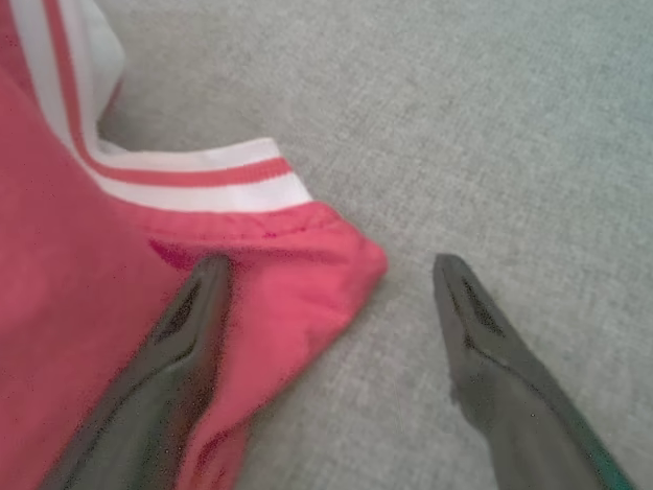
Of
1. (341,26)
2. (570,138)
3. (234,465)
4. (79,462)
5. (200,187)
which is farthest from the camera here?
(341,26)

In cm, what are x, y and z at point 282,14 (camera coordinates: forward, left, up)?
(16.6, 1.4, 7.6)

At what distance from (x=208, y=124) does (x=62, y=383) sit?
0.077 meters

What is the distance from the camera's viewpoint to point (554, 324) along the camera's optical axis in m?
0.098

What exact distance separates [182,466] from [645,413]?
0.254ft

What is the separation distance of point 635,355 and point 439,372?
0.121ft

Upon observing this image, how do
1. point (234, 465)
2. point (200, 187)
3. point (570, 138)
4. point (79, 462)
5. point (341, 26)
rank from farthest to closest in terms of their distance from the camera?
point (341, 26) → point (570, 138) → point (200, 187) → point (234, 465) → point (79, 462)

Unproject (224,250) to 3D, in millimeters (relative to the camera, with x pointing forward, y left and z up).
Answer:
(99, 20, -1)

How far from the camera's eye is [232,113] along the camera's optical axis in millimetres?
135

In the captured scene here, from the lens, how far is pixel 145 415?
0.069 m

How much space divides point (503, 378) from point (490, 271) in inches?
1.29

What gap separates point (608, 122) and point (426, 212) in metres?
0.059

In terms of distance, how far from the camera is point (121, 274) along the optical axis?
0.089m

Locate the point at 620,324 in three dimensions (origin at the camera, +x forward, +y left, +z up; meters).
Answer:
(0.097, -0.056, -0.015)

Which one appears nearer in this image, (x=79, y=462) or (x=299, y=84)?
(x=79, y=462)

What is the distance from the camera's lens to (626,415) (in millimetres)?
87

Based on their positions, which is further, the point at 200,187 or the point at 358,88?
the point at 358,88

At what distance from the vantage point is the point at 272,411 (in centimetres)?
9.0

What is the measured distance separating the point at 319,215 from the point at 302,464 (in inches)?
1.80

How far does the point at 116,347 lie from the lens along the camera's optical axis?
3.34 inches

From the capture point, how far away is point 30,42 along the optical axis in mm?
95

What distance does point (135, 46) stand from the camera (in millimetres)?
155
